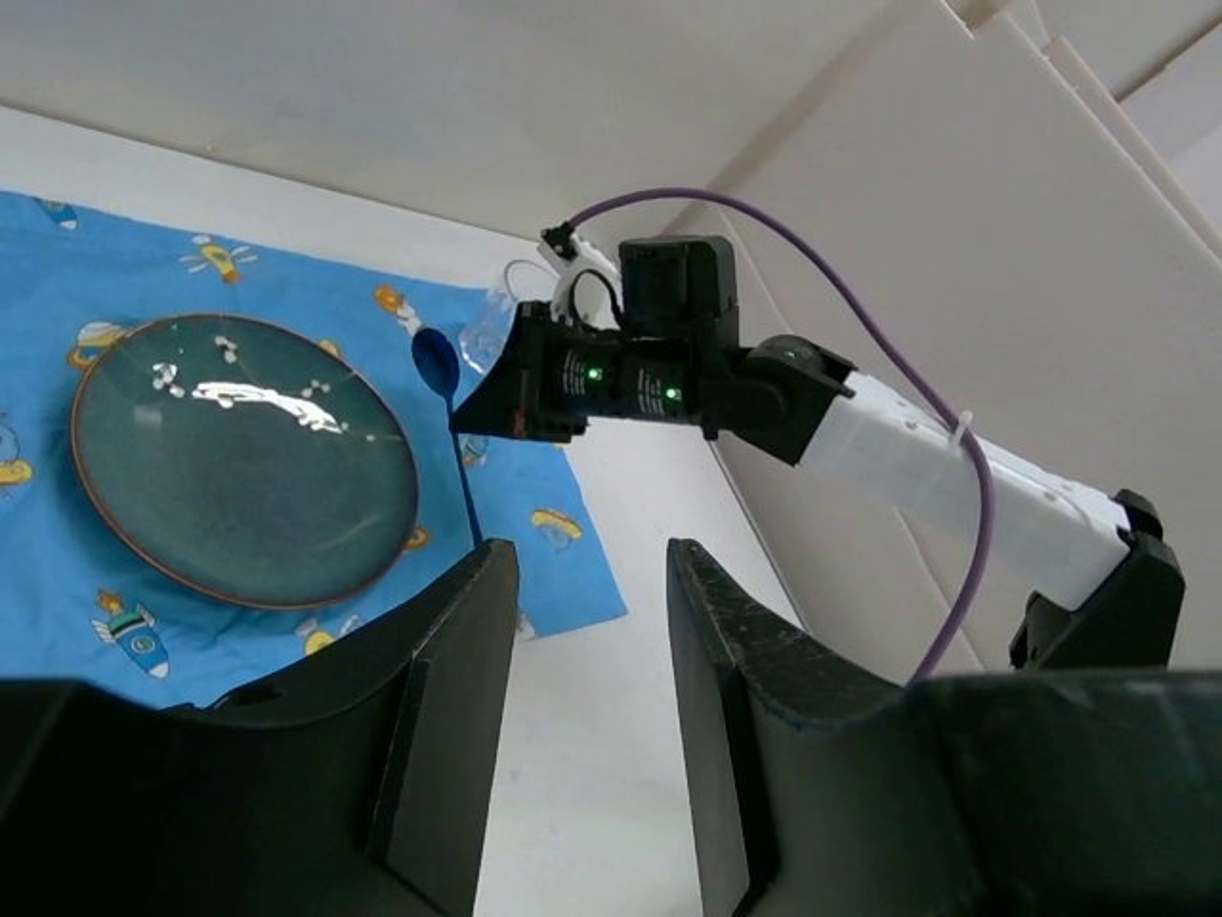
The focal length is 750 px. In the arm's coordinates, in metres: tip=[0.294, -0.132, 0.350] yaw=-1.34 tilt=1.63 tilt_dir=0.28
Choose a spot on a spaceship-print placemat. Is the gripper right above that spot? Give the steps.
Spaceship-print placemat: pixel (90, 612)
Spot straight below the gripper: (112, 893)
Offset right in the picture ≈ -0.063 m
Offset up in the picture ≈ 0.121 m
Picture right, in the arm's axes = (cos(yaw), sin(yaw)) = (cos(-1.34), sin(-1.34)) = (0.229, -0.973)
Picture up, in the arm's axes = (-sin(yaw), cos(yaw)) = (0.973, 0.229)
Move = offset right × picture right + offset up × picture up = -0.063 × (0.229, -0.973) + 0.121 × (0.973, 0.229) = (0.103, 0.089) m
New position = tip + move = (0.294, -0.132) + (0.103, 0.089) = (0.397, -0.043) m
Distance to move = √(0.103² + 0.089²) = 0.136 m
Lined up (within 0.02 m)? 0.136 ≥ 0.02, so no
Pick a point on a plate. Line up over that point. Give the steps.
Plate: pixel (235, 449)
Spot straight below the gripper: (112, 893)
Offset right in the picture ≈ -0.035 m (as if seen from straight overhead; perspective puts the point's pixel right of the landing spot)
Offset up in the picture ≈ 0.251 m
Picture right, in the arm's axes = (cos(yaw), sin(yaw)) = (cos(-1.34), sin(-1.34)) = (0.229, -0.973)
Picture up, in the arm's axes = (-sin(yaw), cos(yaw)) = (0.973, 0.229)
Move = offset right × picture right + offset up × picture up = -0.035 × (0.229, -0.973) + 0.251 × (0.973, 0.229) = (0.236, 0.092) m
New position = tip + move = (0.294, -0.132) + (0.236, 0.092) = (0.530, -0.040) m
Distance to move = √(0.236² + 0.092²) = 0.253 m
Lined up before moving (within 0.02 m)? 0.253 ≥ 0.02, so no
